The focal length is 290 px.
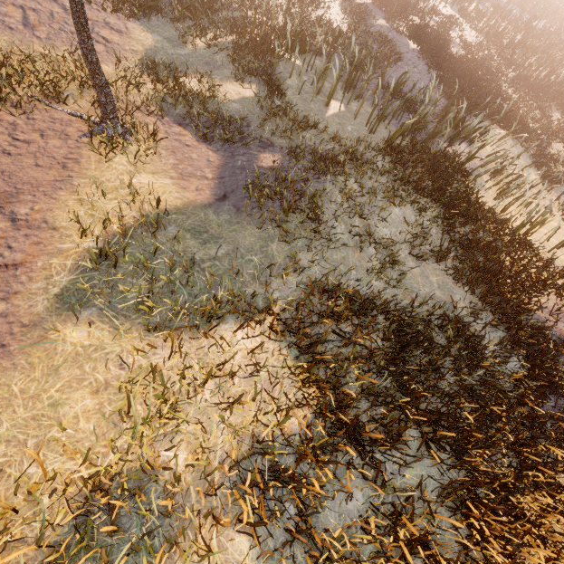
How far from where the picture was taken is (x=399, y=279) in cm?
600

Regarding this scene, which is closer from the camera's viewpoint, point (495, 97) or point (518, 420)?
point (518, 420)

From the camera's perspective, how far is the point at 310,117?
7.90 metres

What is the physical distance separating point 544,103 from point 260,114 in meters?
20.4

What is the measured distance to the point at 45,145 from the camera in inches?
208

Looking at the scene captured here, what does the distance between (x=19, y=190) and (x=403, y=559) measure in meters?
7.29

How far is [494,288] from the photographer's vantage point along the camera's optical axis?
7108 mm

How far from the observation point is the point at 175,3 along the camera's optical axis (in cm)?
855

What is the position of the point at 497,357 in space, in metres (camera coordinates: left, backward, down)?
(-4.35, -5.81, 1.51)

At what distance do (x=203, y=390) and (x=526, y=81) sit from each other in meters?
26.3

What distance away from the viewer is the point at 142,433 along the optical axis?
2839 millimetres

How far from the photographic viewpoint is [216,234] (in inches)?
195

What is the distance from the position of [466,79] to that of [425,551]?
736 inches

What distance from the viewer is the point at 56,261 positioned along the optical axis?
3.68m

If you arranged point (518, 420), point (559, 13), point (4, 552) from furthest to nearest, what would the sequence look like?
point (559, 13) → point (518, 420) → point (4, 552)

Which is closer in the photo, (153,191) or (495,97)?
(153,191)

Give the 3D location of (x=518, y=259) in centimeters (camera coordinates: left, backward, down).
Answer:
(-623, -761, -60)

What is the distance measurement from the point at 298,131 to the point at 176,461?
290 inches

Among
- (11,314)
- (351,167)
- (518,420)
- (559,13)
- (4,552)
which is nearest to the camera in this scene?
(4,552)

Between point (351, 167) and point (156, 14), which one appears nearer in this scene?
point (351, 167)

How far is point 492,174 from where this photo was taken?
38.2ft

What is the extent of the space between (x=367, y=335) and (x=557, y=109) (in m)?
24.9

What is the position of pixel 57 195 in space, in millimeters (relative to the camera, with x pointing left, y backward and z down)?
(3572, -4637, -1383)
